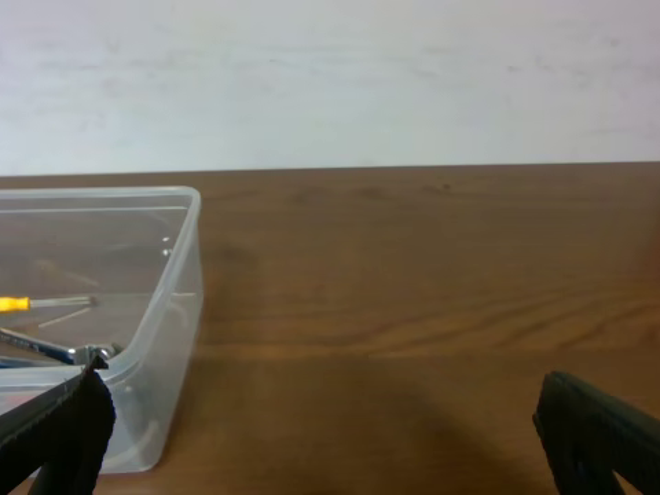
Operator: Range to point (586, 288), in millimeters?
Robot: approx. 402 millimeters
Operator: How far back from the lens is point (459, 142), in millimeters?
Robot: approx. 608 millimeters
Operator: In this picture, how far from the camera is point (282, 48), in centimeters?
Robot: approx. 52.1 centimeters
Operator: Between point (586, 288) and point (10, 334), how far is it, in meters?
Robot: approx. 0.482 meters
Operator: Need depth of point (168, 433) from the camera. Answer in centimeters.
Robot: approx. 27.6 centimeters
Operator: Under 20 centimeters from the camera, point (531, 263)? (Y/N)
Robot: N
